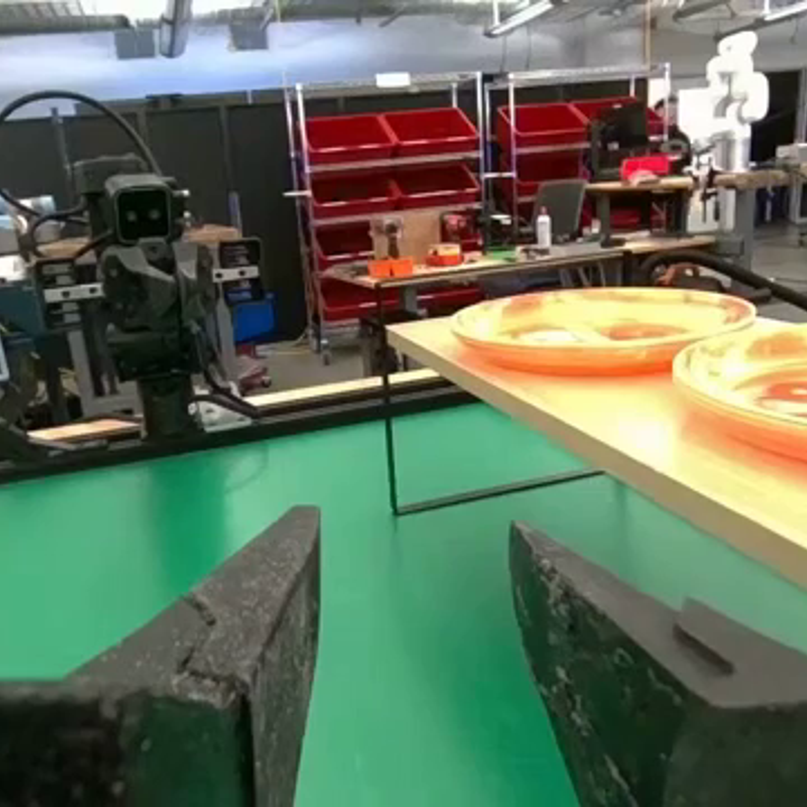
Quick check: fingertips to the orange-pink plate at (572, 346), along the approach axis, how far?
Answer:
That'd be 22.8 cm.
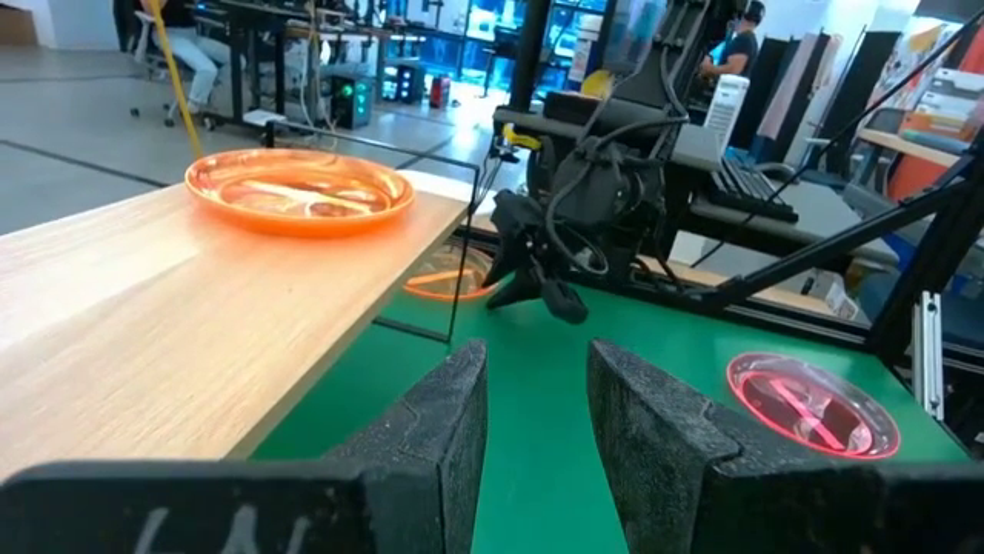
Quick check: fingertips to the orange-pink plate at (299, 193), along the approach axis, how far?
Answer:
That'd be 27.0 cm.
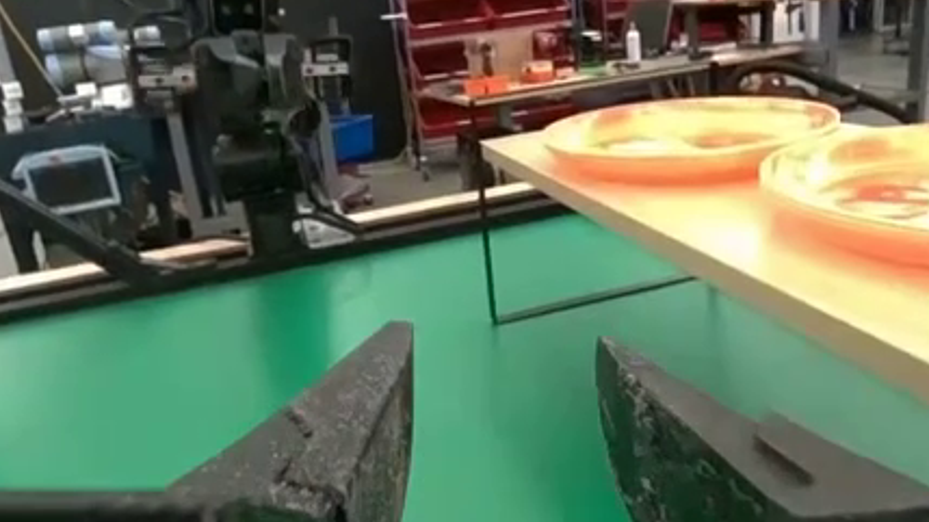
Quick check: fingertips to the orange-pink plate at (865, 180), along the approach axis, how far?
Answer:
That'd be 16.2 cm.
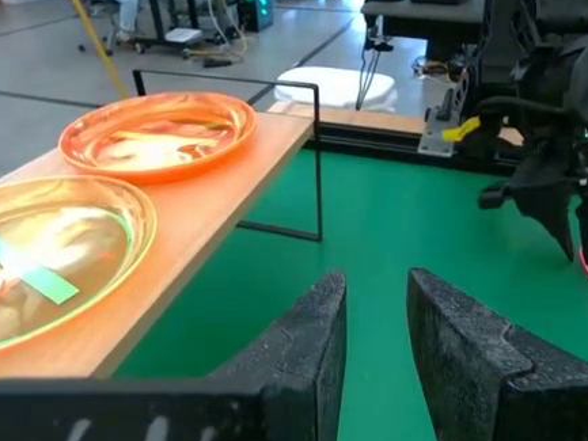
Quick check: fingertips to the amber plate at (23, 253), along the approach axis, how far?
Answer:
That'd be 14.4 cm.
